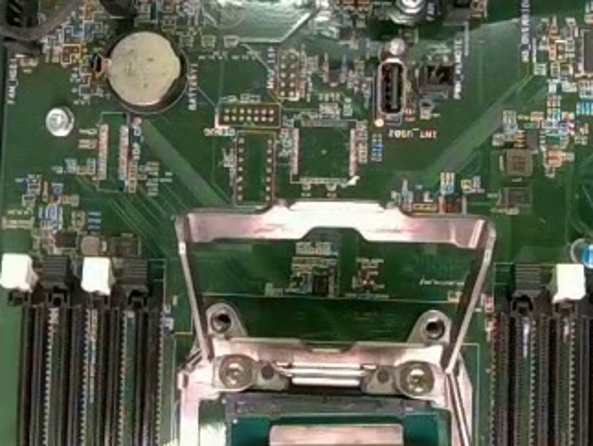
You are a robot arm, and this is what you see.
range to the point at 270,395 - 16.4 cm
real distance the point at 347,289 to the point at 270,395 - 4.1 cm
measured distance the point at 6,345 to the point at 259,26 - 11.0 cm
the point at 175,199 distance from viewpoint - 19.5 cm
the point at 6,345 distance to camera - 19.4 cm
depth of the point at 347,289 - 19.4 cm
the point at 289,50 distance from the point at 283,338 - 7.7 cm
